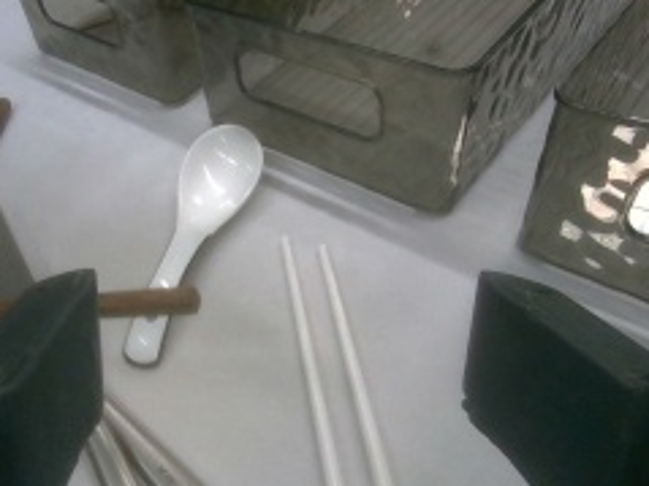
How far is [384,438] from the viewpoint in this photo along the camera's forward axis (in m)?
0.215

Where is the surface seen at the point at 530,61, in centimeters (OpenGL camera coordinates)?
(9.2, 8.3, -29.1)

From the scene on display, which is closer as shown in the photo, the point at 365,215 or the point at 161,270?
the point at 161,270

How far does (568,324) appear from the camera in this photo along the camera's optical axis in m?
0.087

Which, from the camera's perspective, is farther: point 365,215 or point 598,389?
point 365,215

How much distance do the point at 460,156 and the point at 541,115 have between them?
3.77 inches

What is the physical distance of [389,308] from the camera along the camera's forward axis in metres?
0.253

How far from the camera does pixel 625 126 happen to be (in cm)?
20.9

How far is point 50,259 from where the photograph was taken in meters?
0.278

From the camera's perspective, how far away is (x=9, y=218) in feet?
0.982

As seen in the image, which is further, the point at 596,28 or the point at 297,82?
the point at 596,28

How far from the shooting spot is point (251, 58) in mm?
291

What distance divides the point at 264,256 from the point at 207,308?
0.124 ft

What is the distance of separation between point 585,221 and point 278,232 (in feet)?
0.419

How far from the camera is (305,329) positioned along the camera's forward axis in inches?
9.69

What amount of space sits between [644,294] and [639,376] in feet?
0.625

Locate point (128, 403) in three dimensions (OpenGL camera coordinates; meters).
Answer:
(-0.077, -0.064, -0.223)
